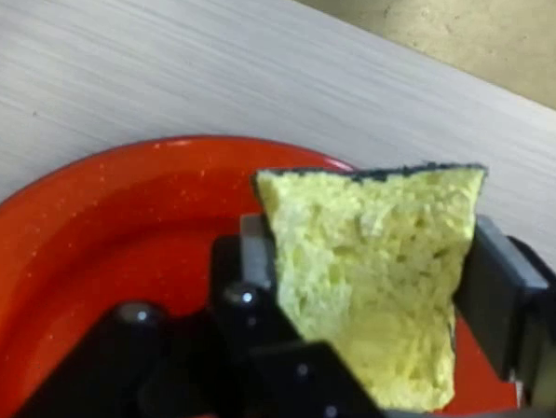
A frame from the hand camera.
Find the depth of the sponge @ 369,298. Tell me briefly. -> About 15.7 centimetres from the camera.
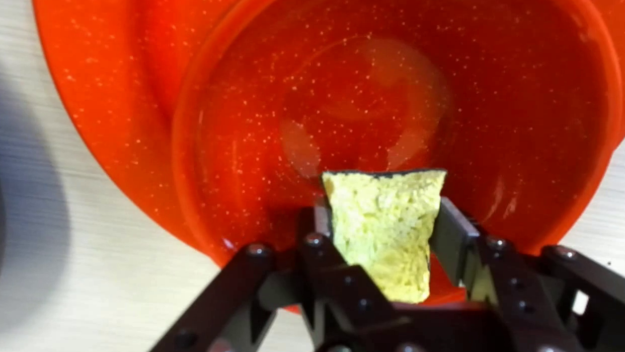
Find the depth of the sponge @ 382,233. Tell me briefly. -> About 15.5 centimetres from the camera.
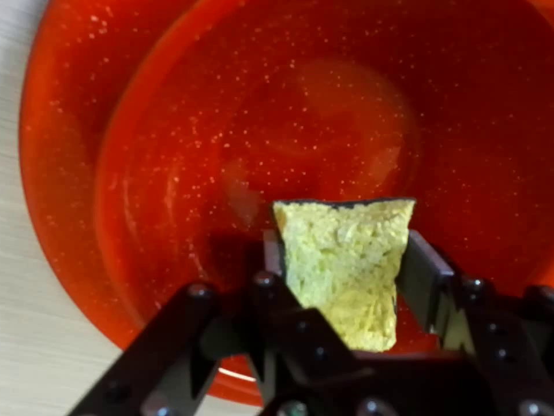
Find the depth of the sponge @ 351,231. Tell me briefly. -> About 15.2 centimetres from the camera.
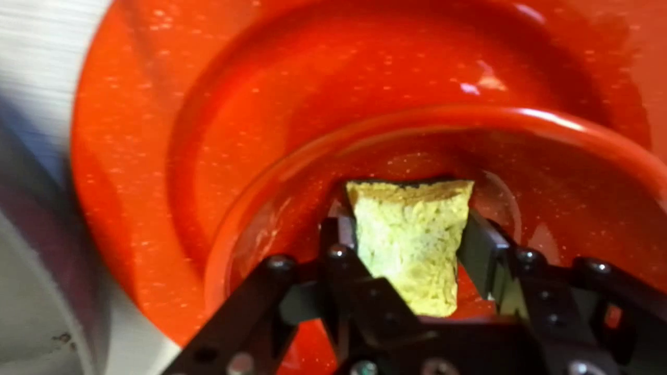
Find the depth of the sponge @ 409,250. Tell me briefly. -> About 15.9 centimetres from the camera.
